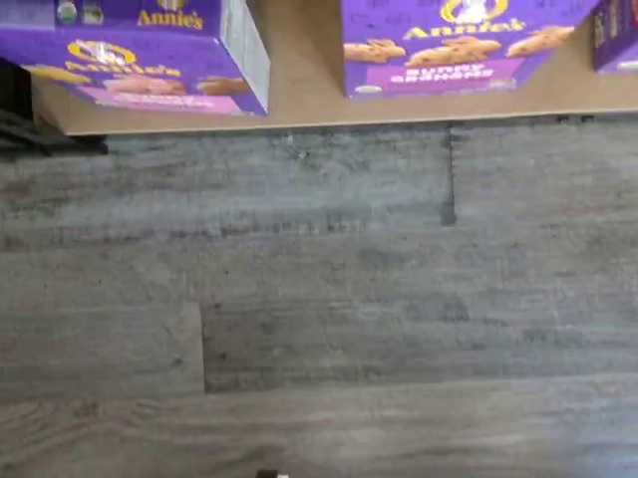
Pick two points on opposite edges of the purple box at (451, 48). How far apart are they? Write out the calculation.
Actual size ≈ 13.7 cm
Opposite edges: (344, 48), (554, 48)
Size in the image = 554 - 344 = 210 px
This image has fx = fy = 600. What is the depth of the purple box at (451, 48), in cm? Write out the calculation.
Distance from the camera = focal length × actual size / size in the image = 600 × 13.7 / 210 = 39.1 cm
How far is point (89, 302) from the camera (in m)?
0.57
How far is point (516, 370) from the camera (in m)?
0.55
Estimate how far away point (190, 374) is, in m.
0.56
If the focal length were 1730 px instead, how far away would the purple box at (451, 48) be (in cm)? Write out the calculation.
Distance from the camera = focal length × actual size / size in the image = 1730 × 13.7 / 210 = 112.9 cm
